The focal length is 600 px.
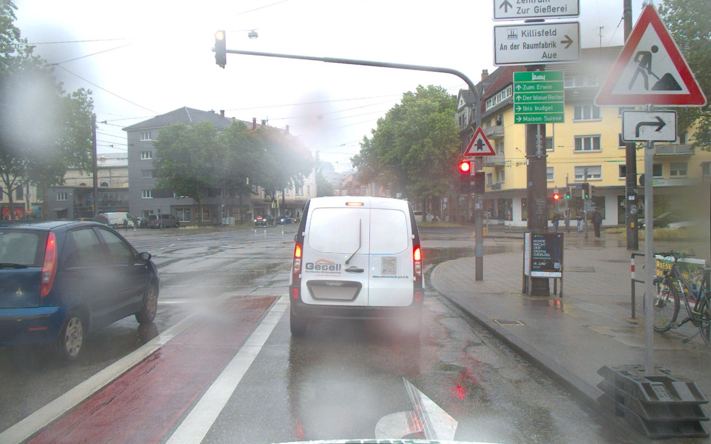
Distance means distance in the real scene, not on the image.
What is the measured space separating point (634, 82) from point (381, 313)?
3990 mm

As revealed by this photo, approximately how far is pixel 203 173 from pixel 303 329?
244 ft

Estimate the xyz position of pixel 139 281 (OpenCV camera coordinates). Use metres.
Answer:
(-2.95, 0.80, 7.94)

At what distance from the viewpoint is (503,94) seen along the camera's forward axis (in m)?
12.3

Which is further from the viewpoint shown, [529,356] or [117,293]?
[117,293]

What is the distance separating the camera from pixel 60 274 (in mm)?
6082

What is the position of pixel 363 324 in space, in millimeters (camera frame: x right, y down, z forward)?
(30, 1281, 7567)

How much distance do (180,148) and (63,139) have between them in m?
13.7

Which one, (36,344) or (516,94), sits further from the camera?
(516,94)

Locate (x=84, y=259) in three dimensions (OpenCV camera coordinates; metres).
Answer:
(-2.83, 0.40, 6.13)

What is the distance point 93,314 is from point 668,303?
283 inches

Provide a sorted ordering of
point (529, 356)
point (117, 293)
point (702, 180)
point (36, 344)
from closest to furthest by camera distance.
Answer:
point (36, 344), point (529, 356), point (117, 293), point (702, 180)

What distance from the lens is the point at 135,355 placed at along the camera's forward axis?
6526 mm

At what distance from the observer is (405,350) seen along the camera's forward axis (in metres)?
7.25

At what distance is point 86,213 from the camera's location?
6.14 meters

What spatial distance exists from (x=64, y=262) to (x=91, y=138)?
252 feet

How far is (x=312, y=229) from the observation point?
295 inches

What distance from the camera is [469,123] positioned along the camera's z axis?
12.7 metres

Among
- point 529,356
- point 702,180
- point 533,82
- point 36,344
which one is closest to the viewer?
point 36,344

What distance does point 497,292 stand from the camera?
12.6 meters

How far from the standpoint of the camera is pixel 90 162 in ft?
258

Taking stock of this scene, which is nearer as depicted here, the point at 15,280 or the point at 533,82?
the point at 15,280

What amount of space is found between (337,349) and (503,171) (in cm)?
653
